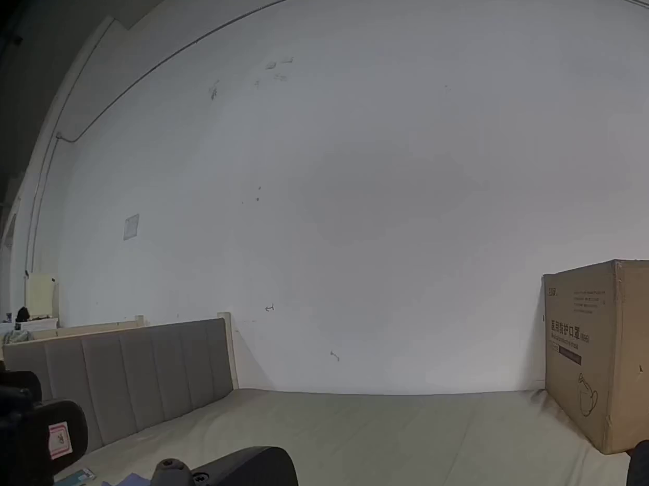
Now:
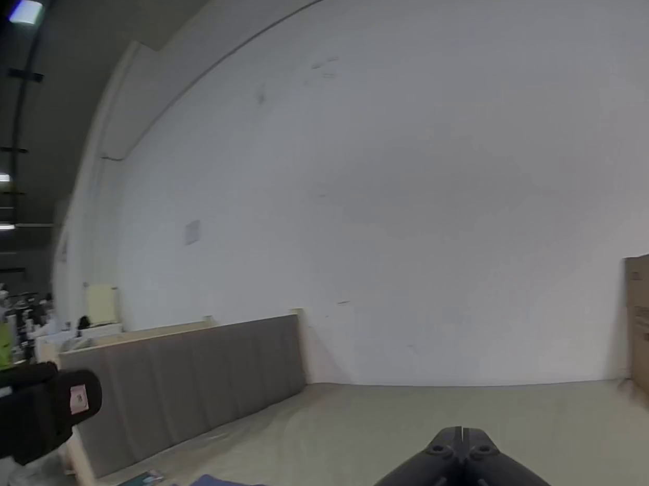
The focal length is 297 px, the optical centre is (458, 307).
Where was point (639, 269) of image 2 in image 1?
[556, 285]
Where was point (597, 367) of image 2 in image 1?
[513, 379]
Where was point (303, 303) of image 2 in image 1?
[230, 307]
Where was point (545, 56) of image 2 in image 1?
[487, 75]
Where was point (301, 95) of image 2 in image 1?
[248, 95]
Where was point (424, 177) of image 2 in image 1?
[353, 187]
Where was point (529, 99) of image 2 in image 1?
[464, 117]
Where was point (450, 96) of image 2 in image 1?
[389, 109]
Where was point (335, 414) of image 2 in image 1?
[256, 419]
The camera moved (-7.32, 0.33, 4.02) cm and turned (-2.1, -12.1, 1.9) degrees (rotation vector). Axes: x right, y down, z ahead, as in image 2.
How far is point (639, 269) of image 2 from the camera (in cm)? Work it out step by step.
In image 1: (556, 285)
Lens distortion: too large to triangulate
Depth ~ 94.6 cm
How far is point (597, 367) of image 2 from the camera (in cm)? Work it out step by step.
In image 1: (513, 379)
Lens distortion: too large to triangulate
Depth ~ 115.7 cm
